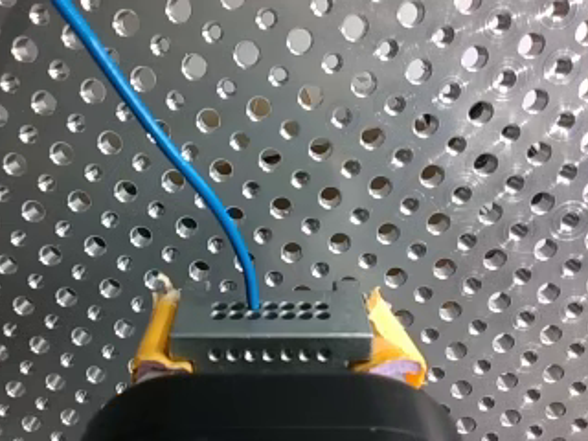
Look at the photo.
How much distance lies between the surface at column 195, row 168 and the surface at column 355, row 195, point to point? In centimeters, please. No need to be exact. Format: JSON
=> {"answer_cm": 6}
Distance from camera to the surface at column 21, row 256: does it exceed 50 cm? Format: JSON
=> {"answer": false}
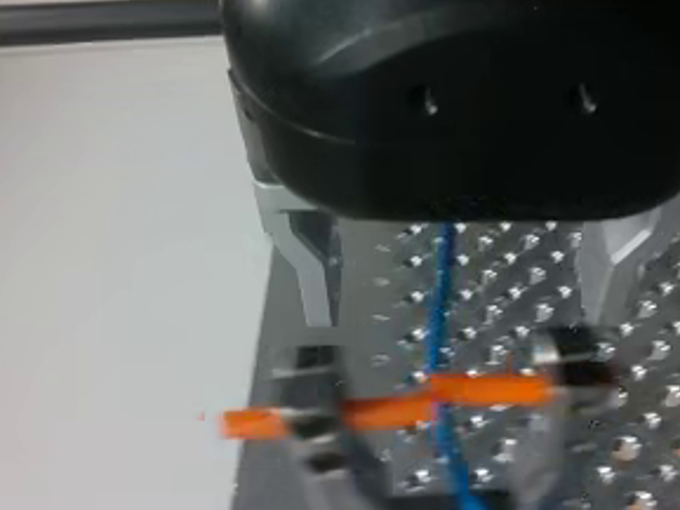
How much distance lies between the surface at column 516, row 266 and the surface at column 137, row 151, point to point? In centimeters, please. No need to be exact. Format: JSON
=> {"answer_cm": 23}
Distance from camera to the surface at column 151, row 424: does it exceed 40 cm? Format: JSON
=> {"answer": false}
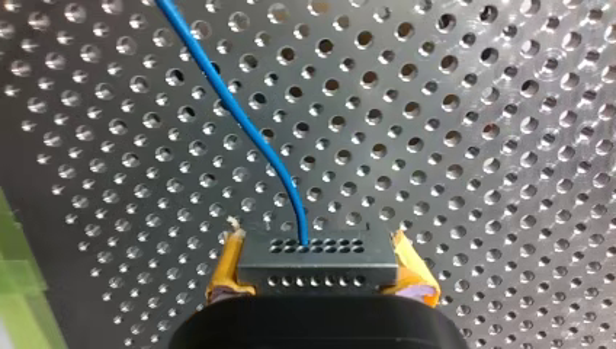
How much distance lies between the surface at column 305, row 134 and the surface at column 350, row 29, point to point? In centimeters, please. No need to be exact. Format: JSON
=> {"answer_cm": 6}
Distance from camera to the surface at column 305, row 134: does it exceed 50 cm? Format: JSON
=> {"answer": false}
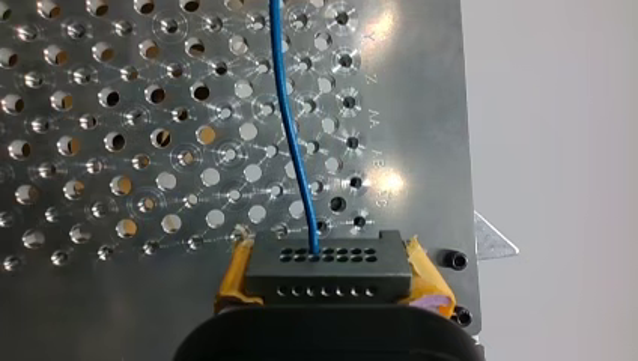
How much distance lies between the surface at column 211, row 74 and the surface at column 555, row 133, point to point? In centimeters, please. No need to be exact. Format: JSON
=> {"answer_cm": 19}
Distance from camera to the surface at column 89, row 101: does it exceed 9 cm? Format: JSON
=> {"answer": true}
